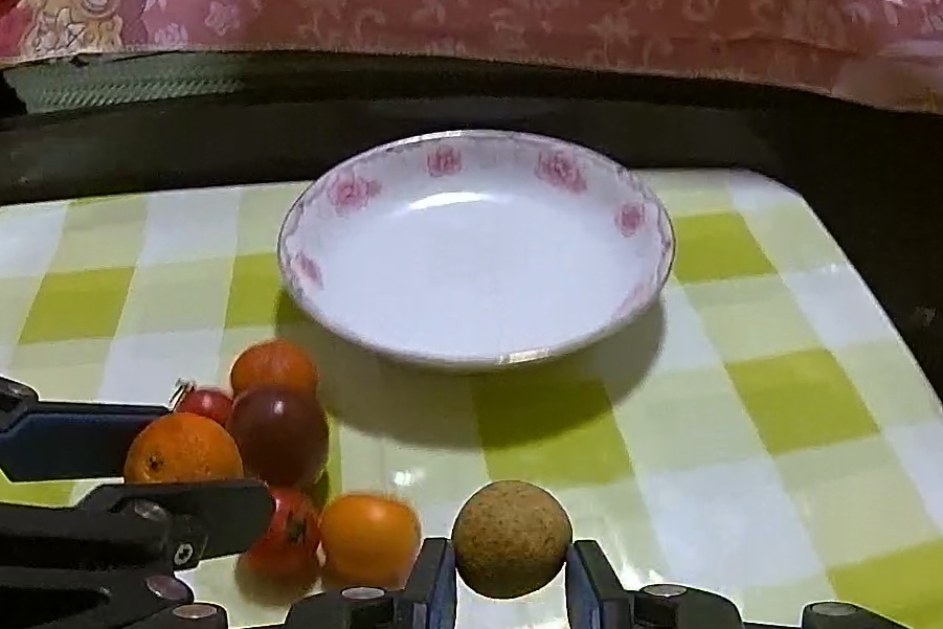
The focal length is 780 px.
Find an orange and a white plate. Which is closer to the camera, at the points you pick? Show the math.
Orange: pixel (183, 447), depth ≈ 17.1 cm
White plate: pixel (473, 249), depth ≈ 38.3 cm
Depths: 17.1 < 38.3
Closer to the camera: orange
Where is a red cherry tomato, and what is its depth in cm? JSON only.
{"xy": [288, 546], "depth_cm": 24.0}
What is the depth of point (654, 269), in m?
0.34
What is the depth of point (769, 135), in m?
0.44
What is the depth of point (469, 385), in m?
0.33
